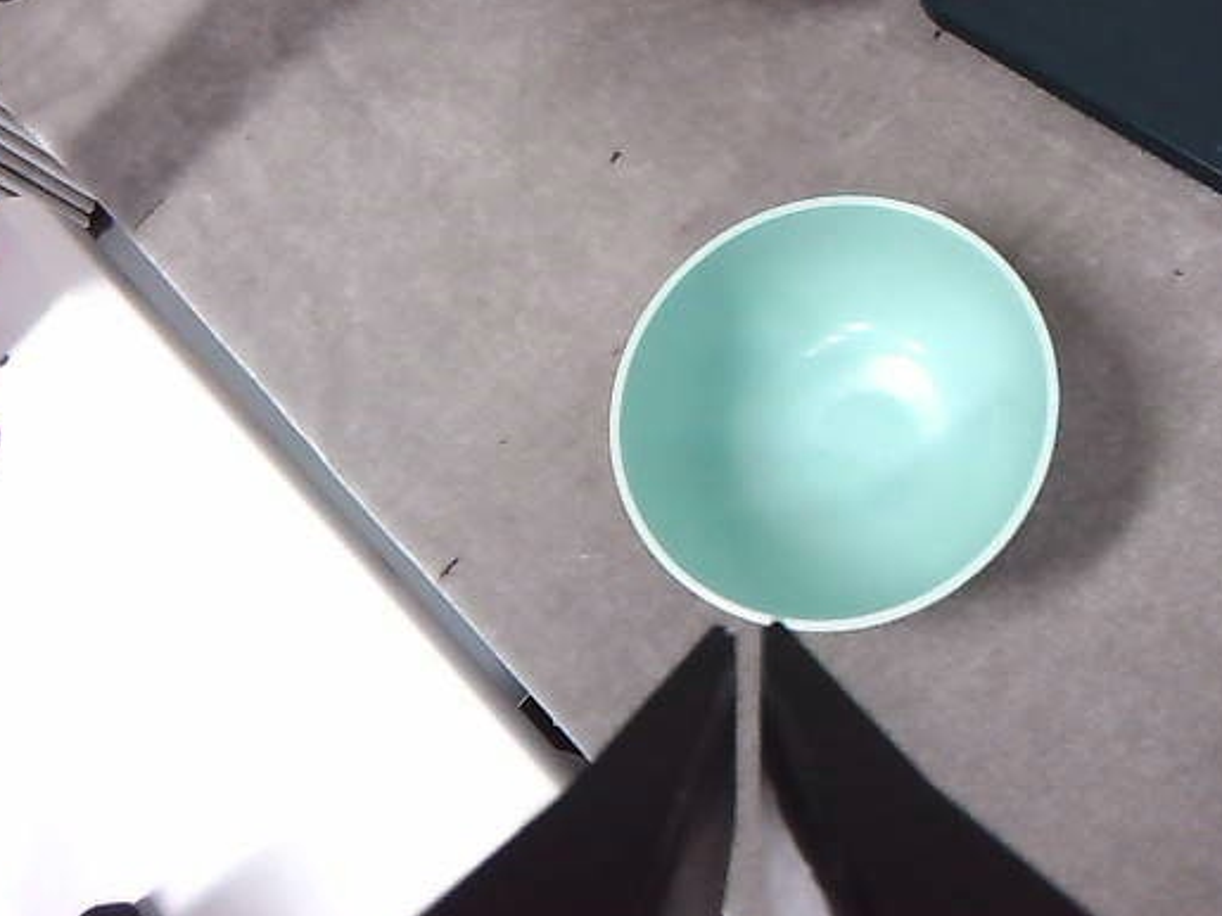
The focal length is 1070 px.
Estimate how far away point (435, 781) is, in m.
0.336
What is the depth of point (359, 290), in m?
0.408
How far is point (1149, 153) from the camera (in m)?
0.334
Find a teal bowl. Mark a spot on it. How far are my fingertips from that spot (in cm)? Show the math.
Where the fingertips would meet: at (751, 659), depth ≈ 12.3 cm
Teal bowl: at (836, 399), depth ≈ 33.6 cm
Ahead = object depth − fingertip depth = 33.6 − 12.3 = 21.3 cm
Right of the fingertips ≈ 2.8 cm
Down from the fingertips ≈ -3.0 cm
Straight-line distance = √(ahead² + right² + down²) = √(21.3² + 2.8² + (-3.0)²) = 21.7 cm
